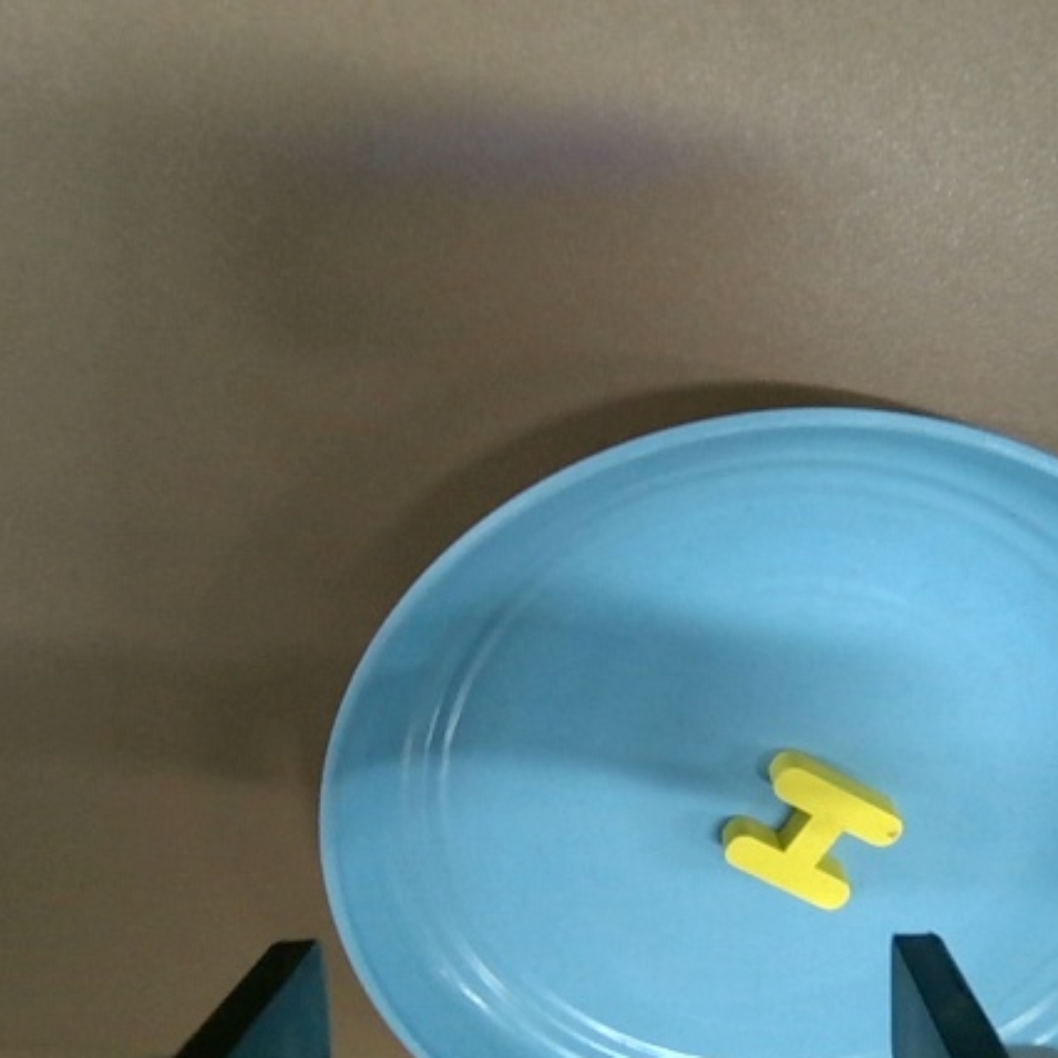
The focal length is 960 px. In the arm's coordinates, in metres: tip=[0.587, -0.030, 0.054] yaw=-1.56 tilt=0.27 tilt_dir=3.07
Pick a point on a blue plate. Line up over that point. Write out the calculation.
Blue plate: pixel (622, 699)
Going straight down, the gripper lands at: (626, 782)
Gap right in the picture ≈ -0.001 m
Gap up in the picture ≈ 0.021 m
Picture right, in the arm's axes = (cos(yaw), sin(yaw)) = (cos(-1.56), sin(-1.56)) = (0.011, -1.000)
Picture up, in the arm's axes = (-sin(yaw), cos(yaw)) = (1.000, 0.011)
Move = gap right · picture right + gap up · picture up = -0.001 · (0.011, -1.000) + 0.021 · (1.000, 0.011) = (0.021, 0.001) m
Target = tip + move = (0.587, -0.030) + (0.021, 0.001) = (0.608, -0.029) m
Distance to move = √(0.021² + 0.001²) = 0.021 m
Lined up to begin with (within 0.02 m)? 0.021 ≥ 0.02, so no
